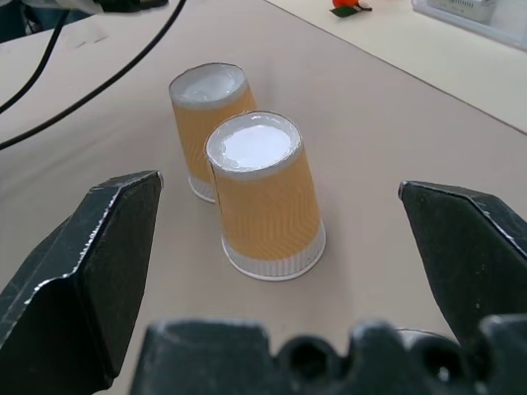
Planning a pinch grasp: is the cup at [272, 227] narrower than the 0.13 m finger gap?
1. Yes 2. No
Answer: 1
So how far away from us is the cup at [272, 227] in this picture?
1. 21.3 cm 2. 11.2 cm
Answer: 1
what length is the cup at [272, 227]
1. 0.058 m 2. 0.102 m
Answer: 2
